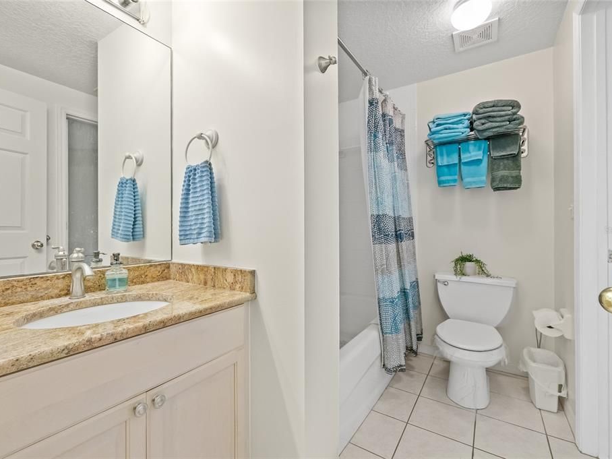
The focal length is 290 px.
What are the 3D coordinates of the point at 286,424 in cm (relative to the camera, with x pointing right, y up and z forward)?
(-8, -72, 109)

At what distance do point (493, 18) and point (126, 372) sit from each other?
2432mm

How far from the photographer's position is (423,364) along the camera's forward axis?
2303 millimetres

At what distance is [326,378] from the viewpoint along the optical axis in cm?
120

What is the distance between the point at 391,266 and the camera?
181 cm

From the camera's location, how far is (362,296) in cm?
205

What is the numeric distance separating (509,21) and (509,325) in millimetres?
1990

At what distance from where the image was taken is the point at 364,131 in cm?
177

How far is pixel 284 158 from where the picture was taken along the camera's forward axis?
1073 mm

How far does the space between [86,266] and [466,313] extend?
227 centimetres

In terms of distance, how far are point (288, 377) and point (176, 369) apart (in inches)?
15.8

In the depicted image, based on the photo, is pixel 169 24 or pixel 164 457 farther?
pixel 169 24

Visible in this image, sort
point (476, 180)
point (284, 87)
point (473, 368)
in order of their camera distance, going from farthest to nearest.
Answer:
point (476, 180) > point (473, 368) > point (284, 87)

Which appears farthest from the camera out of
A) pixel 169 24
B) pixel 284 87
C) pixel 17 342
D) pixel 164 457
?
pixel 169 24

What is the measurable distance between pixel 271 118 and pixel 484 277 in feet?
6.36

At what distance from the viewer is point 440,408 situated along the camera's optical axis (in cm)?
176

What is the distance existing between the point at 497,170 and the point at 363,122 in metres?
1.02

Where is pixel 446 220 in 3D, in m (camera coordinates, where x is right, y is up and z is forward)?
(1.12, 0.07, 2.40)

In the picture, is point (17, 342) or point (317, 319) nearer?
point (17, 342)

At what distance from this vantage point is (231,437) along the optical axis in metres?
1.07

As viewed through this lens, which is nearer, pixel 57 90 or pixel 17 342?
pixel 17 342

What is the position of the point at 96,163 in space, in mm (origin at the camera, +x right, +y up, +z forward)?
(-886, 279, 1221)

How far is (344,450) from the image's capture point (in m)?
1.42
